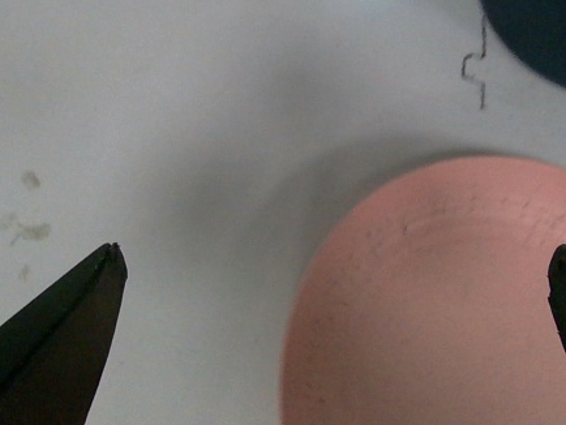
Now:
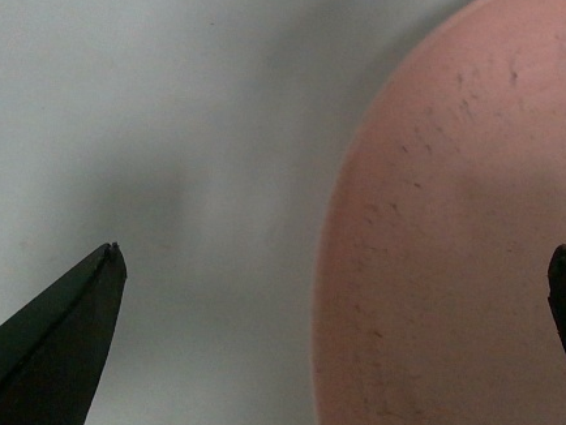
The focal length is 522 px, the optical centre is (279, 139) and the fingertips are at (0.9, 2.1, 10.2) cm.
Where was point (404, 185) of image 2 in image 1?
[337, 304]
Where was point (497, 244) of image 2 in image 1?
[395, 339]
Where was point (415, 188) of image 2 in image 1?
[343, 306]
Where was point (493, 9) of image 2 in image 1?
[387, 193]
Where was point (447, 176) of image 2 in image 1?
[363, 297]
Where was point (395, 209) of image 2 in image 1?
[331, 320]
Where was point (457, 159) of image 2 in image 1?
[369, 286]
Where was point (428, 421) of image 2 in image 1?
out of view
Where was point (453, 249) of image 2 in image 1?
[367, 344]
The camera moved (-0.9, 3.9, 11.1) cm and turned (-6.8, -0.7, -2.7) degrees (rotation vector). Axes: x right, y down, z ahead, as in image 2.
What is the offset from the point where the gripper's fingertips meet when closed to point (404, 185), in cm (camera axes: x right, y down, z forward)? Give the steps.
In image 1: (337, 304)
Lens distortion: small
With the camera's turn undone = (337, 304) rotated by (6.8, 0.7, 2.7) degrees = (335, 241)
Disparity in x = 335 − 404 = -69 px
Pixels from centre = 335 − 279 = 56 px
Depth = (focal length × move right − pixels from centre × move ahead) ÷ disparity = (522 × (-0.9) − 56 × 11.1) ÷ (-69) = (-469.8 − 621.6) ÷ (-69) = -1091.4 ÷ (-69) = 15.8 cm
Right of the camera = (x − centre x) × depth ÷ focal length = (404 − 279) × 15.8 ÷ 522 = 3.8 cm
Down from the camera = (y − centre y) × depth ÷ focal length = (185 − 139) × 15.8 ÷ 522 = 1.4 cm
From the fingertips = (right, down, depth) − fingertips = (3.8, 1.4, 15.8) − (0.9, 2.1, 10.2) = (2.9, -0.7, 5.6) cm
Between the fingers? no
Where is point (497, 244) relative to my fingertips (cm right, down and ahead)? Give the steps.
In image 1: (395, 339)
Lens distortion: small
With the camera's turn undone = (395, 339) rotated by (6.8, 0.7, 2.7) degrees = (389, 276)
Disparity in x = 389 − 497 = -108 px
Pixels from centre = 389 − 279 = 110 px
Depth = (focal length × move right − pixels from centre × move ahead) ÷ disparity = (522 × (-0.9) − 110 × 11.1) ÷ (-108) = (-469.8 − 1221) ÷ (-108) = -1690.8 ÷ (-108) = 15.7 cm
Right of the camera = (x − centre x) × depth ÷ focal length = (497 − 279) × 15.7 ÷ 522 = 6.6 cm
Down from the camera = (y − centre y) × depth ÷ focal length = (244 − 139) × 15.7 ÷ 522 = 3.2 cm
From the fingertips = (right, down, depth) − fingertips = (6.6, 3.2, 15.7) − (0.9, 2.1, 10.2) = (5.7, 1.1, 5.5) cm
Between the fingers? no
